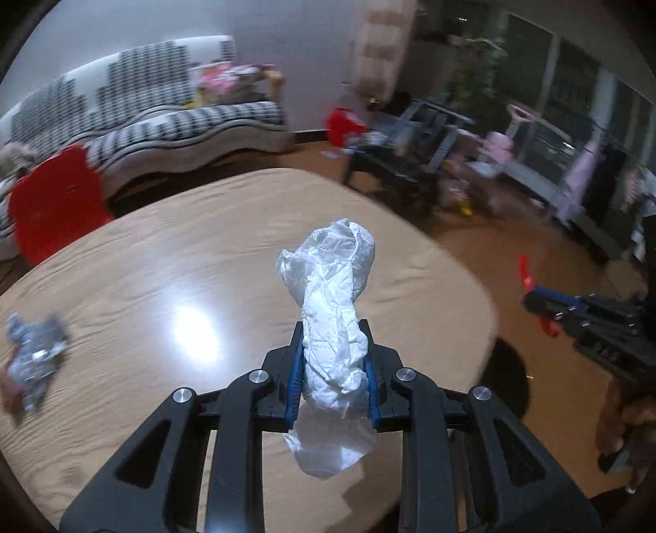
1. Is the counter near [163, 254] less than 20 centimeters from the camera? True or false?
False
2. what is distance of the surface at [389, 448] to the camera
The camera sees the surface at [389, 448] at a depth of 16.5 centimeters.
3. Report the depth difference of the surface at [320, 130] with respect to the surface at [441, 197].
Behind the surface at [441, 197], at a greater camera distance, sits the surface at [320, 130], by 64.2 centimeters.
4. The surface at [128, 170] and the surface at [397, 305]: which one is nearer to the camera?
Looking at the surface at [128, 170] and the surface at [397, 305], the camera sits closer to the surface at [397, 305].
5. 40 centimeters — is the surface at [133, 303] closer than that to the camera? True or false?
True
